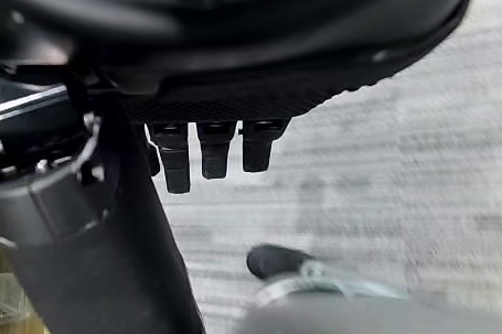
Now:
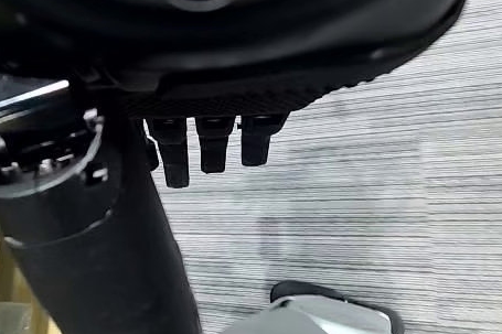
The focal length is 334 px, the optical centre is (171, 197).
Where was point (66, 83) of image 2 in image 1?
on the gripper
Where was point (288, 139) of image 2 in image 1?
hidden
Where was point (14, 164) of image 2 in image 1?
on the gripper
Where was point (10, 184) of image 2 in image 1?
on the gripper
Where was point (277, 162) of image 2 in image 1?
hidden
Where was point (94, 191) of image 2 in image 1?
on the gripper
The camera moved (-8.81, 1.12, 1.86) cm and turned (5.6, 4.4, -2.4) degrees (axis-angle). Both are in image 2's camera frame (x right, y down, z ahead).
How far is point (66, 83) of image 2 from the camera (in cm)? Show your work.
In image 1: it moves with the camera, so can't triangulate
Depth ≈ 6.0 cm
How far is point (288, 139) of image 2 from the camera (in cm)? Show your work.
In image 1: hidden, so can't triangulate
Depth ≈ 63.2 cm
